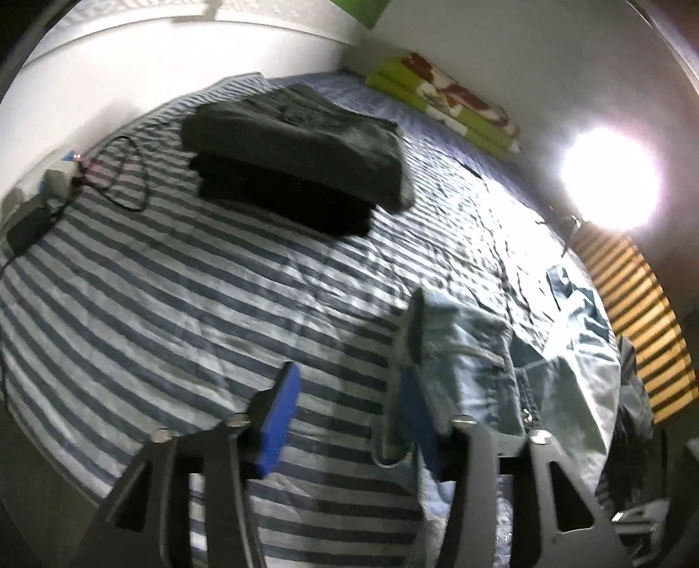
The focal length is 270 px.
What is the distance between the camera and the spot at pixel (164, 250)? 8.2in
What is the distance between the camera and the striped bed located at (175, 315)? 7.2in
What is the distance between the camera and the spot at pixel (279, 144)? 8.9in
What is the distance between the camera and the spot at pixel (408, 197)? 10.6in
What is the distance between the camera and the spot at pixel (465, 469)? 2.0in
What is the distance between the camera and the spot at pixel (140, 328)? 6.4in
